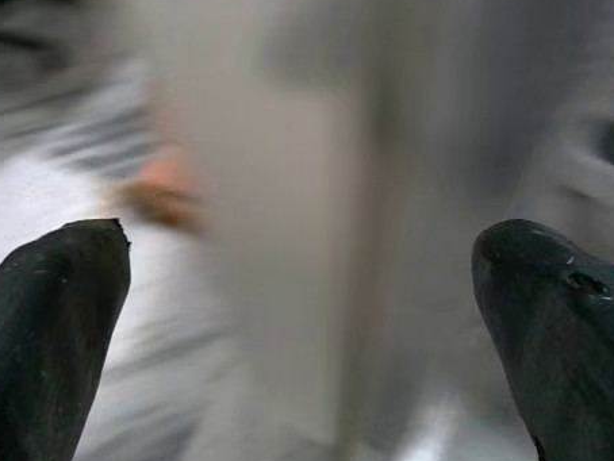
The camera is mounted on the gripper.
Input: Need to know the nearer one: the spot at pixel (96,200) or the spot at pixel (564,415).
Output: the spot at pixel (564,415)
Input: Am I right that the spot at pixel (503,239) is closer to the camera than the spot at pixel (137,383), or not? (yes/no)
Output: yes
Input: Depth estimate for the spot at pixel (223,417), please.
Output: roughly 77.9 cm
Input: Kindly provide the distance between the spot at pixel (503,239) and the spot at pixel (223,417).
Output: roughly 74.9 cm
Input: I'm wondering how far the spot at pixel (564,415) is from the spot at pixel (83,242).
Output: roughly 7.2 cm
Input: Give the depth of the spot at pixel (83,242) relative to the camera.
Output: roughly 8.2 cm
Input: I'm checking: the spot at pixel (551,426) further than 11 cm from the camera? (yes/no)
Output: no
